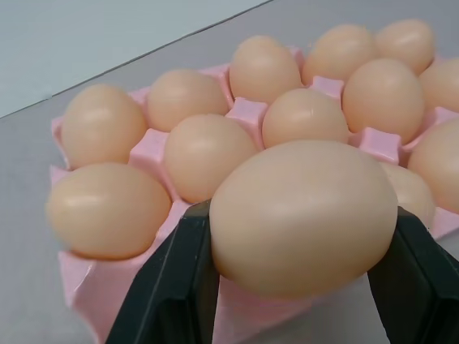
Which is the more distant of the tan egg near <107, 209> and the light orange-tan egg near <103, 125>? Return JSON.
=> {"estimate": "light orange-tan egg"}
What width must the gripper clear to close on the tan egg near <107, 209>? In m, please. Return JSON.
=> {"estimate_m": 0.041}
